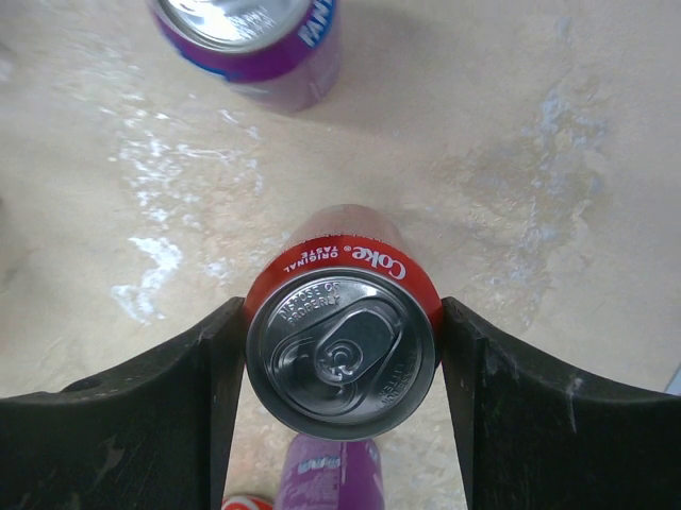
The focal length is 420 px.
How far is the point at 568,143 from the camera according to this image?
245mm

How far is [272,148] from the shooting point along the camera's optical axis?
9.76 inches

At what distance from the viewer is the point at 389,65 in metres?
0.24

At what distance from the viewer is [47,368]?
282mm

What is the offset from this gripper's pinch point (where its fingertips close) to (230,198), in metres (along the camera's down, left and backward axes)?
(-0.054, 0.070, -0.105)

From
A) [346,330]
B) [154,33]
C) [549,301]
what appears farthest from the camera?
[549,301]

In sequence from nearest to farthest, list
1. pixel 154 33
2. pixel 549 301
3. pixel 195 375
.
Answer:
pixel 195 375
pixel 154 33
pixel 549 301

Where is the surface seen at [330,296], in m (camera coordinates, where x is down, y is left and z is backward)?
(0.010, 0.005, -0.118)

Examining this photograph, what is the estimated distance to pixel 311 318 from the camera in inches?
4.69

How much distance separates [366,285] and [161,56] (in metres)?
0.21

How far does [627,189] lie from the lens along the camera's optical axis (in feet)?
0.82

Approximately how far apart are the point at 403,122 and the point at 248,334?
0.17 m

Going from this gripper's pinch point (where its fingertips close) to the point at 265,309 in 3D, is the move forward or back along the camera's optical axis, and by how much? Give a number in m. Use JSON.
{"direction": "back", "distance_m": 0.029}

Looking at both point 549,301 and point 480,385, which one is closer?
point 480,385

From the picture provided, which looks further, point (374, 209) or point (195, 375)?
point (374, 209)

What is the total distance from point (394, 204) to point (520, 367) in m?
0.18

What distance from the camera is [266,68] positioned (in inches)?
5.60

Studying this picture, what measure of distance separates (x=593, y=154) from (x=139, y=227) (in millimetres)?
280

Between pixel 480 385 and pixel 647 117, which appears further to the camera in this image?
pixel 647 117

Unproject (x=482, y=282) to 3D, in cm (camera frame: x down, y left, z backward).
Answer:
(1.4, -8.5, -26.4)

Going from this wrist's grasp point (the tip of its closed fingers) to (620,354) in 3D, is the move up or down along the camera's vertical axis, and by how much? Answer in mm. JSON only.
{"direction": "down", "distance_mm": 46}

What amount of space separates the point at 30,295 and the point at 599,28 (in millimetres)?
384

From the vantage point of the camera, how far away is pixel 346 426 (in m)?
0.12

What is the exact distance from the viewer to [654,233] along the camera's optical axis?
25.6 cm

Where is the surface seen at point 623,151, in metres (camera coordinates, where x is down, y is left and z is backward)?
(-0.065, -0.164, -0.246)

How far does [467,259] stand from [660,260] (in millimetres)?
122

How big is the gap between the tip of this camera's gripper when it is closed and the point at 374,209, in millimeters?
113
